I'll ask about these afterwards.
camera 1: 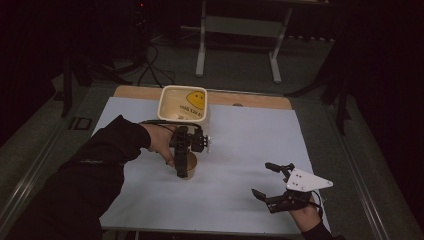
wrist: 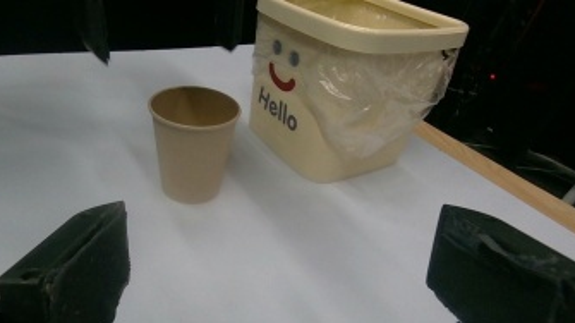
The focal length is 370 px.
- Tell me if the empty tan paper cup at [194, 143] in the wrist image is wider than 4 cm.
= Yes.
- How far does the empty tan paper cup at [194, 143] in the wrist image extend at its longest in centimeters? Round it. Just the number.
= 10
